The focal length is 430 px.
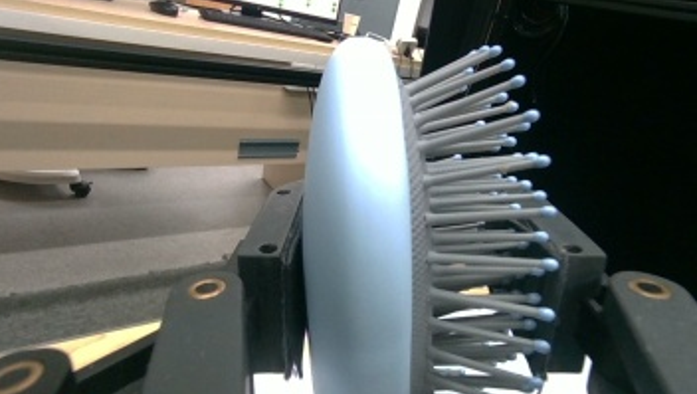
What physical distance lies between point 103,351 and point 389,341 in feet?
1.131

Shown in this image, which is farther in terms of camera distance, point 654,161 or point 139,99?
point 139,99

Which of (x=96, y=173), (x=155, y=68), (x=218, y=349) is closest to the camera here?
(x=218, y=349)

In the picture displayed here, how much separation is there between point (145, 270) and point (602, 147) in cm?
136.7

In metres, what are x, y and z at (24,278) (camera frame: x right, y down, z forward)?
(-0.891, 0.223, 1.189)

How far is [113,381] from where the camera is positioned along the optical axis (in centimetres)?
6.8

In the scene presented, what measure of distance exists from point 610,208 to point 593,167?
12.1cm

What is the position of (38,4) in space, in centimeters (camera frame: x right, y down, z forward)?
(-69.2, -43.0, 95.4)

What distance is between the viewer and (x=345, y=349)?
0.071m

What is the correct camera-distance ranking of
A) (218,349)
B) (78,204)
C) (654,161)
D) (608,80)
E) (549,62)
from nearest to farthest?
(218,349)
(654,161)
(608,80)
(549,62)
(78,204)

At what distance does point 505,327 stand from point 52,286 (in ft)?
4.616

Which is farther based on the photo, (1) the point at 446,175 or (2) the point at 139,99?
(2) the point at 139,99

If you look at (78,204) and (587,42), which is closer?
(587,42)

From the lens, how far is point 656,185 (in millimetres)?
1030

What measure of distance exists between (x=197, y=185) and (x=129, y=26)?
3.065 ft

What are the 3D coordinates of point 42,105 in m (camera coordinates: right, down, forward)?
(-0.750, -0.224, 1.052)

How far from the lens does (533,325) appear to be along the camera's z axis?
0.080 metres

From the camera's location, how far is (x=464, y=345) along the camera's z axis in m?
0.080

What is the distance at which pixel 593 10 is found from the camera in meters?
1.126

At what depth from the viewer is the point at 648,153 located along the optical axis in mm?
1039

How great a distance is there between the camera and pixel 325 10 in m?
1.599

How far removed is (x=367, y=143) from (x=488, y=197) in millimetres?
31

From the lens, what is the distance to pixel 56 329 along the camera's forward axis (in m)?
1.071
